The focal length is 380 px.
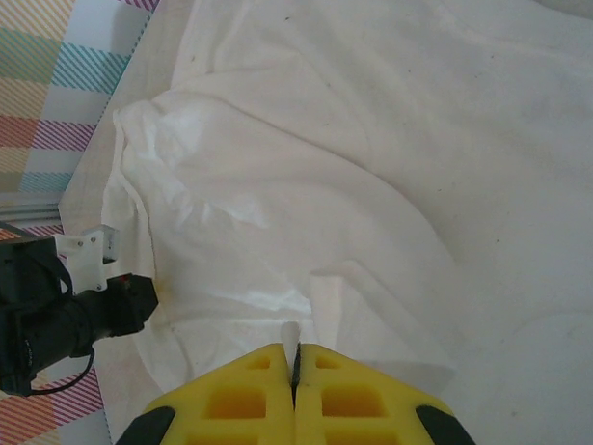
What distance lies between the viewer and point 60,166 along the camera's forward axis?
0.74m

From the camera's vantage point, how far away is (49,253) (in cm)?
34.2

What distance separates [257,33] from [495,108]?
0.22 m

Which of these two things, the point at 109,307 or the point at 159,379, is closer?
the point at 109,307

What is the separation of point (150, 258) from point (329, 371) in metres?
0.51

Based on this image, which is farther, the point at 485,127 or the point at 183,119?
the point at 183,119

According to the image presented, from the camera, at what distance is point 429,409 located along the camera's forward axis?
0.06 m

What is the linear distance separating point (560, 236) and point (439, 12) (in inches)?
5.90

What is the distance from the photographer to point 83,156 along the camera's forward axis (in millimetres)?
701

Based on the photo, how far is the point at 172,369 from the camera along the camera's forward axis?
1.702 feet

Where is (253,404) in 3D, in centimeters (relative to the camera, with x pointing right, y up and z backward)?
(-0.8, -3.5, -7.2)

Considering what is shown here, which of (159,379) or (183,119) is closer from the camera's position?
(183,119)

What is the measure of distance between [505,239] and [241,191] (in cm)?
24.2

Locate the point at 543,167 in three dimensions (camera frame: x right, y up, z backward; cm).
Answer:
(13.2, 3.0, -20.5)

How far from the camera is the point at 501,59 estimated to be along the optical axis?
0.21 meters

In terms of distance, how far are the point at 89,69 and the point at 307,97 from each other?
1.352 ft

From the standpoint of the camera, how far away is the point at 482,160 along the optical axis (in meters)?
0.23

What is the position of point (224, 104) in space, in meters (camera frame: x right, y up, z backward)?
(-0.075, 0.122, -0.389)

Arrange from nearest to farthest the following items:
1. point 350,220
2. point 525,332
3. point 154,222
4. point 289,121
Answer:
point 525,332, point 350,220, point 289,121, point 154,222

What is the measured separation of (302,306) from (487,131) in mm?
202

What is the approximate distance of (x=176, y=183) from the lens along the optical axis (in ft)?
1.54

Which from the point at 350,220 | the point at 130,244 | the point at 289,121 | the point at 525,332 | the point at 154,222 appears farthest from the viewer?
the point at 130,244

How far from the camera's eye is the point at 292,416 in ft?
0.20
